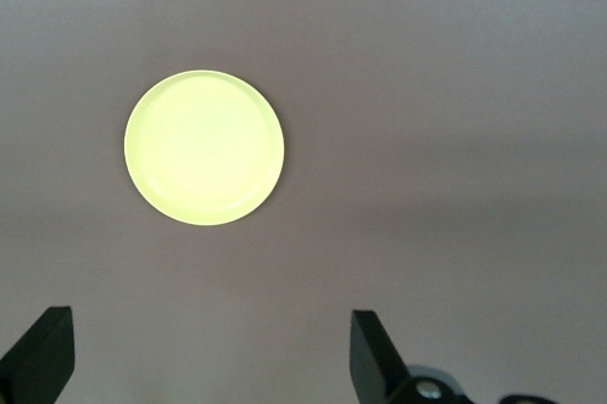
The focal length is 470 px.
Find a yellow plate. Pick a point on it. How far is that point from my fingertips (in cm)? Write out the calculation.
Where the fingertips would meet: at (216, 321), depth ~ 16.4 cm
Yellow plate: at (204, 149), depth ~ 56.2 cm
Ahead = object depth - fingertip depth = 56.2 - 16.4 = 39.8 cm
Right of the fingertips ~ -4.1 cm
Down from the fingertips ~ -6.1 cm
Total distance = sqrt(ahead**2 + right**2 + down**2) = sqrt(39.8**2 + (-4.1)**2 + (-6.1)**2) = 40.5 cm
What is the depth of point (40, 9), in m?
0.53
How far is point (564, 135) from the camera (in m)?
0.55
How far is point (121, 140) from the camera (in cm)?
56.7
